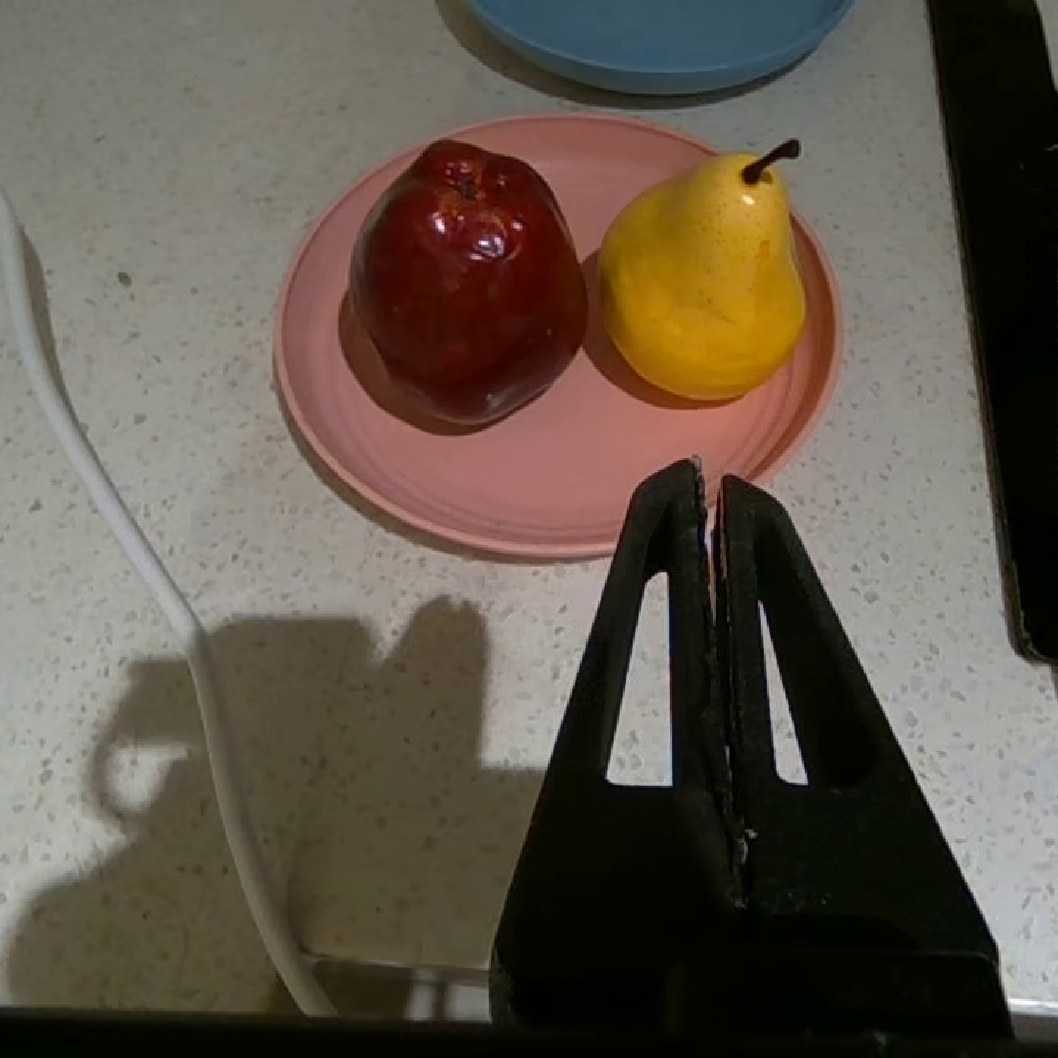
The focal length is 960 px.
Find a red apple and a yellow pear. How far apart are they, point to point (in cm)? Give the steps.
Red apple: pixel (468, 274), depth ~ 27.2 cm
Yellow pear: pixel (703, 288), depth ~ 29.3 cm
Offset in the image plane ~ 6.9 cm
Depth offset = 29.3 - 27.2 = 2.1 cm
Total distance = sqrt(offset in the image plane**2 + depth offset**2) = sqrt(6.9**2 + 2.1**2) = 7.2 cm
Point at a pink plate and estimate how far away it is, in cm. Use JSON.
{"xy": [515, 487], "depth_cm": 32.3}
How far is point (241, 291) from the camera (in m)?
0.363
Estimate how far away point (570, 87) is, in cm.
42.9
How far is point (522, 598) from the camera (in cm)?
30.8
